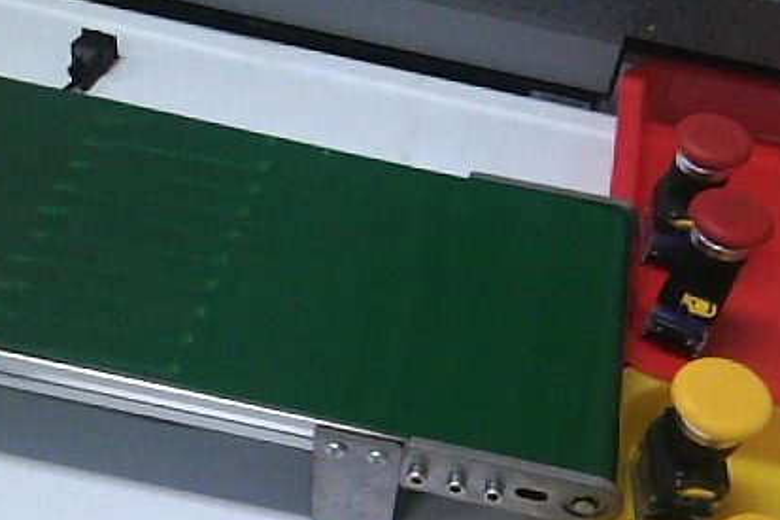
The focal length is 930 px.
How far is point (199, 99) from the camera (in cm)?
54.6
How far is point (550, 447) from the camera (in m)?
0.335
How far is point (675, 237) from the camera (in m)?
0.474
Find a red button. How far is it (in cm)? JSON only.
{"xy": [714, 142], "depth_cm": 44.2}
